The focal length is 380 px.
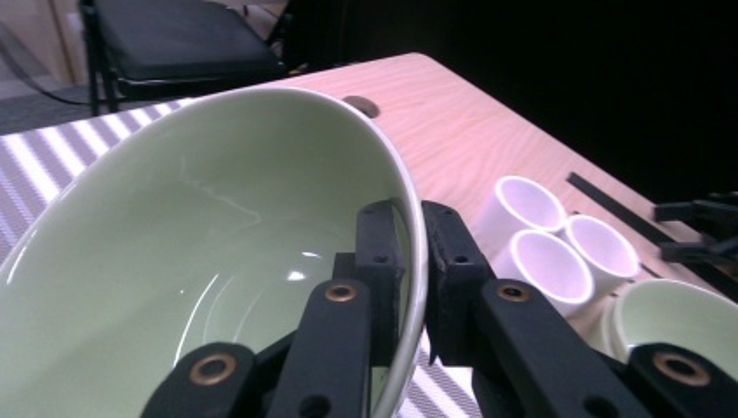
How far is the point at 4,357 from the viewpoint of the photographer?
0.314 ft

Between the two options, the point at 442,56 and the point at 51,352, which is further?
the point at 442,56

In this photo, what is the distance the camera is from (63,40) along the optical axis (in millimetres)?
1165

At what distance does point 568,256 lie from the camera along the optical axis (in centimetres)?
28.3

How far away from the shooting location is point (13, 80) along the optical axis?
118.4cm

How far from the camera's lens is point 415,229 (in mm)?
88

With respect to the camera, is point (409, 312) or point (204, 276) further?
point (204, 276)

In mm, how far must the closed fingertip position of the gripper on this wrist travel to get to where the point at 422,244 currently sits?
28

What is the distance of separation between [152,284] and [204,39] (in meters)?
0.95

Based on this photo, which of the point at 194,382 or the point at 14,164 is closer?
the point at 194,382

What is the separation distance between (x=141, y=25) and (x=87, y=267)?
0.98 m

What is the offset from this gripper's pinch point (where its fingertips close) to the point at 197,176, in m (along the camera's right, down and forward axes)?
(-0.084, -0.021, 0.048)

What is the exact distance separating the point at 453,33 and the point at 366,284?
132.7 centimetres

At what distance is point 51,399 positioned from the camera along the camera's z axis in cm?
10.0

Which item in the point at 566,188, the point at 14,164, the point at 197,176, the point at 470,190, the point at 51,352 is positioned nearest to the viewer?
the point at 51,352

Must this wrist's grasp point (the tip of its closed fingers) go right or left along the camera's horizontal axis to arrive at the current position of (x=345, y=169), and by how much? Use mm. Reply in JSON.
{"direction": "left", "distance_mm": 19}

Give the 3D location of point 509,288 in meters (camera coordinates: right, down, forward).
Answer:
(0.026, 0.015, 0.071)

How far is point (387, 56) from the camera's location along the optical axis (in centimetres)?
145.3

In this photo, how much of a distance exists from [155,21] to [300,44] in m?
0.68

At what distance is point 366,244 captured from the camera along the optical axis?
0.08m

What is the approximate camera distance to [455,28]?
122.4 cm

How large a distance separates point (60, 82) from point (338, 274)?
1.61 metres

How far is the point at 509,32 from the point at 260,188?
1.17 meters

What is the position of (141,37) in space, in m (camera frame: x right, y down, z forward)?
(-0.518, -0.389, 0.849)

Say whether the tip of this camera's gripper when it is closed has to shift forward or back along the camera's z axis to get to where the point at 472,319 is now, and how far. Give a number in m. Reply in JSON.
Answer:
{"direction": "back", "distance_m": 0.038}

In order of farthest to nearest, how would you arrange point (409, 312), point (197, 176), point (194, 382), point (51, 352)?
point (197, 176) > point (51, 352) > point (409, 312) > point (194, 382)

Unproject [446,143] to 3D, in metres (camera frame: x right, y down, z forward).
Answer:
(0.095, -0.082, 0.472)
